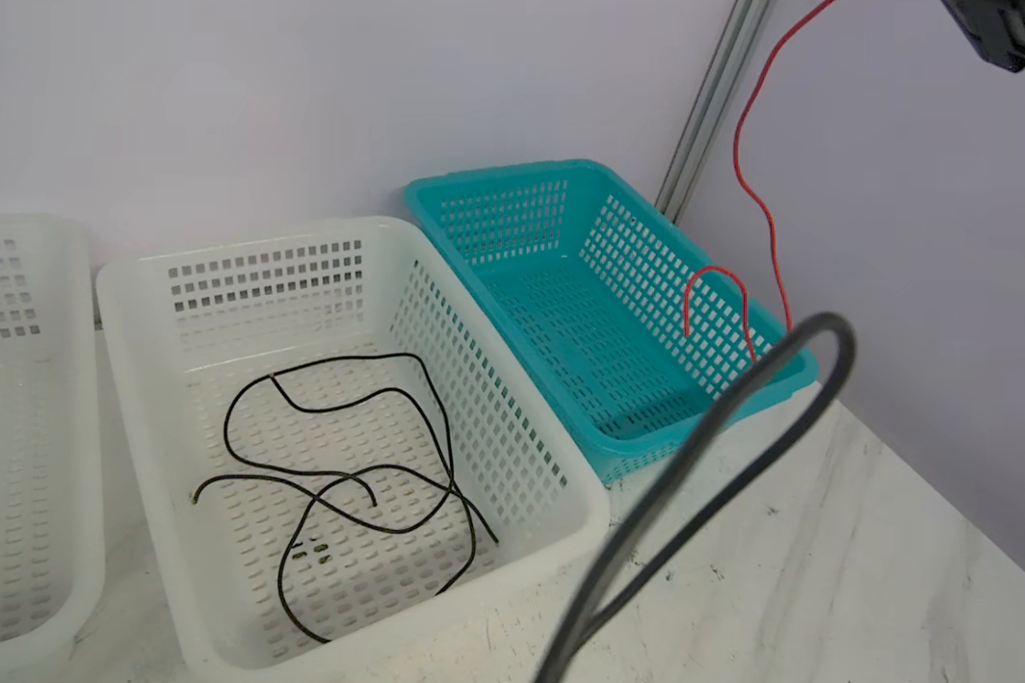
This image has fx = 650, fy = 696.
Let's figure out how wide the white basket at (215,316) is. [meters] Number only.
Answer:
0.264
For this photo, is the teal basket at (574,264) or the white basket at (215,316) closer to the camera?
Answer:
white basket
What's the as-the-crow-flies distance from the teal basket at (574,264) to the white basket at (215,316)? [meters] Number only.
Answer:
0.416
